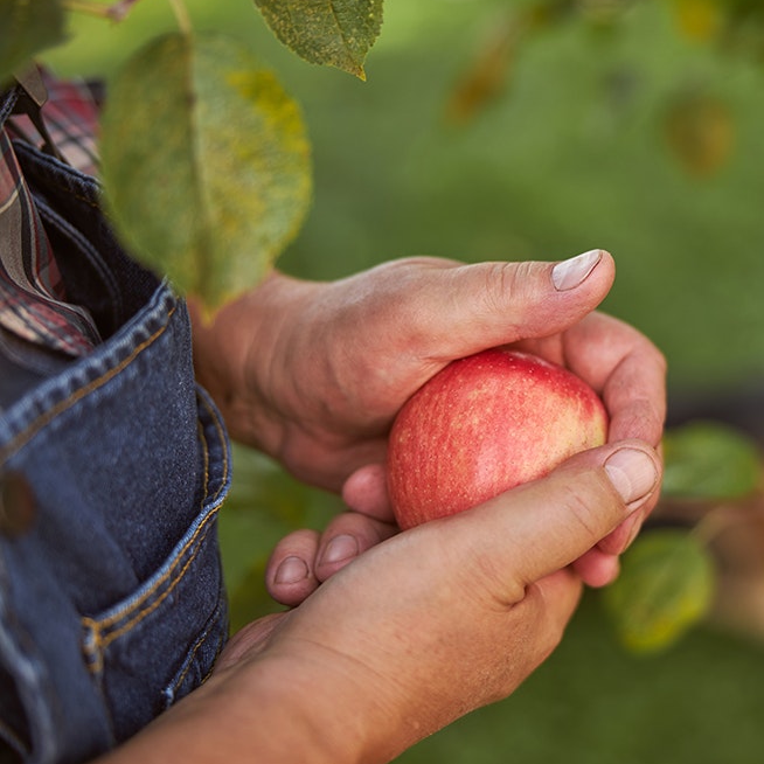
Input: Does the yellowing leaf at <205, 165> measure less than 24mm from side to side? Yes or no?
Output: no
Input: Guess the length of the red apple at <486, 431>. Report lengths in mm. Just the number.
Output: 76
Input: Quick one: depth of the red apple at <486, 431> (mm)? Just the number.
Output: 615
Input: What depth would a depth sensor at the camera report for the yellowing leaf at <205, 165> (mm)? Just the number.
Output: 460
